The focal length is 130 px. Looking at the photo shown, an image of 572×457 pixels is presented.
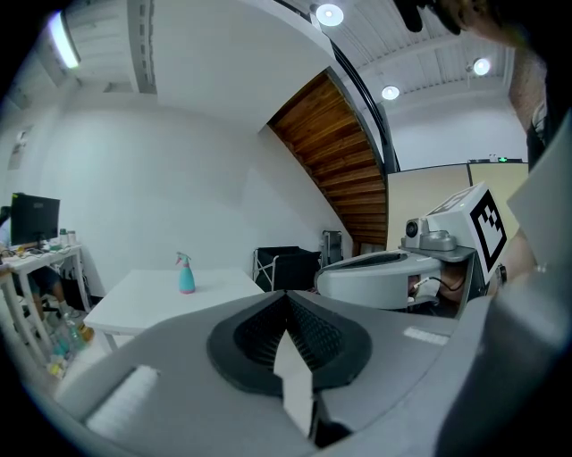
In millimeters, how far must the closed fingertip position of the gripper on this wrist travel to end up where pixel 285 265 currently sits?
1400

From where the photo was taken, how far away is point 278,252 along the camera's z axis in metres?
1.931

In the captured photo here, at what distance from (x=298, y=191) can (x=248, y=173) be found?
0.917 metres

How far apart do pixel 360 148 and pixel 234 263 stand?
7.452 feet

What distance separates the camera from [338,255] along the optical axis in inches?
104.53

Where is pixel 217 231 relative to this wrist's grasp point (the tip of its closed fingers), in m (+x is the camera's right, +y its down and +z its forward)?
(-0.839, 0.015, 1.402)

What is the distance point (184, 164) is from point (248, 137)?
0.936 meters

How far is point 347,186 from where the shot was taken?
2.278m

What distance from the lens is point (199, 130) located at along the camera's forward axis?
1.268 m

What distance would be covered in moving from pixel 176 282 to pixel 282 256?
1.000 m

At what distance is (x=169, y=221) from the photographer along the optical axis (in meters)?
1.187

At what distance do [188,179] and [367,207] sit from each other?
2931mm

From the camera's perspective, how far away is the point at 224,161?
150.3 cm

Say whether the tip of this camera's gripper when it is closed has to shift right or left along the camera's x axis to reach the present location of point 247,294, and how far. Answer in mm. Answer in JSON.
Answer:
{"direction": "left", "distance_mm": 208}

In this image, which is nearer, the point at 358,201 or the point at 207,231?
the point at 207,231

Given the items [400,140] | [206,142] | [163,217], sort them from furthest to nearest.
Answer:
[400,140] → [206,142] → [163,217]

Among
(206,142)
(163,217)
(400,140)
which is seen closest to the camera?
(163,217)

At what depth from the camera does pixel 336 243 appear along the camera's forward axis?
8.710ft

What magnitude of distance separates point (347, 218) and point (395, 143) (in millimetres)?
1832

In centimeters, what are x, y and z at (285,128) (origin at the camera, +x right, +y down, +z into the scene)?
(-2.0, -151.6, 182.9)

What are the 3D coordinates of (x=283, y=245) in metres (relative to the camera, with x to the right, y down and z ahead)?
(-0.049, 0.316, 2.101)

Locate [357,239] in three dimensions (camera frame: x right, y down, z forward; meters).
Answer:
(1.896, 0.367, 3.335)

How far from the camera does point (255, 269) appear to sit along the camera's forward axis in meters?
1.751

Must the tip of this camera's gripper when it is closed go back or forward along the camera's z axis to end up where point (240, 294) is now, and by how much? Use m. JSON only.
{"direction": "forward", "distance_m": 0.510}

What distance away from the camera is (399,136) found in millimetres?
1544
